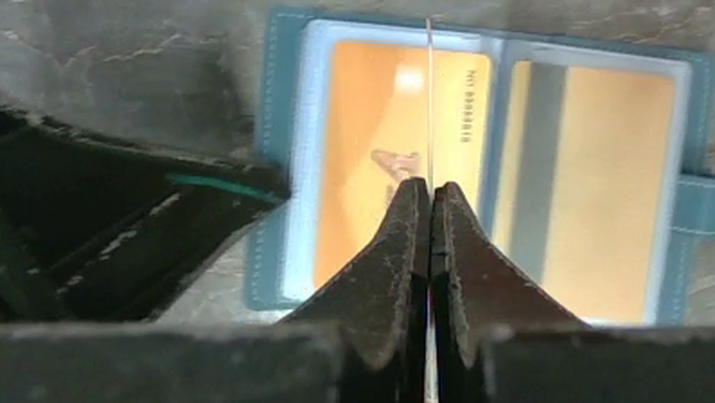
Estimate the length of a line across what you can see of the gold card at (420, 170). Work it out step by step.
True span: about 5.4 cm
Opposite edges: (324, 162), (480, 175)
Span in the image = sqrt((480 - 324)^2 + (175 - 162)^2) = 157 px
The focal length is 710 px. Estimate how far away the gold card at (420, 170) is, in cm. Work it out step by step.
Depth = focal length * true span / span in the image = 710 * 5.4 / 157 = 24.4 cm
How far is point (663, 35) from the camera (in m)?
0.252
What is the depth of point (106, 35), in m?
0.263
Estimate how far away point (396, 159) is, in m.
0.245
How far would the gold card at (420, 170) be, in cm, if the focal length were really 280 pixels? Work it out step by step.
Depth = focal length * true span / span in the image = 280 * 5.4 / 157 = 9.6 cm
